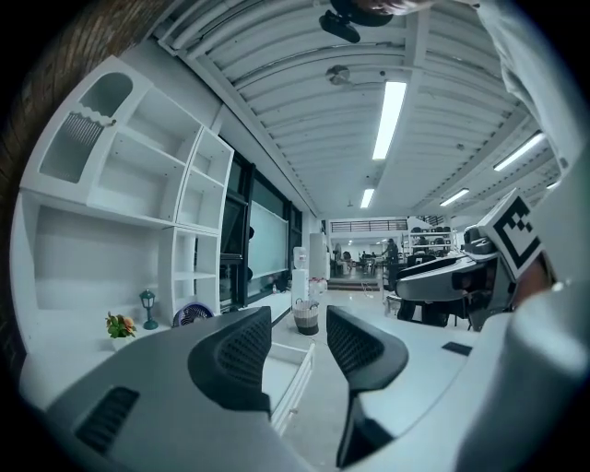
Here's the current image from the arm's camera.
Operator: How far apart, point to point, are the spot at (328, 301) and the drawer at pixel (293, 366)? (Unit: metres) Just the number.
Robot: 2.89
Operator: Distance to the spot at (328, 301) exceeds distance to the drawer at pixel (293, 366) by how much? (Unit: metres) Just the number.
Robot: 2.62
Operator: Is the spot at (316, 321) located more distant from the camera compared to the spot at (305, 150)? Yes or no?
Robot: no
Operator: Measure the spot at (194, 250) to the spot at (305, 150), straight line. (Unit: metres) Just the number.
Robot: 2.22
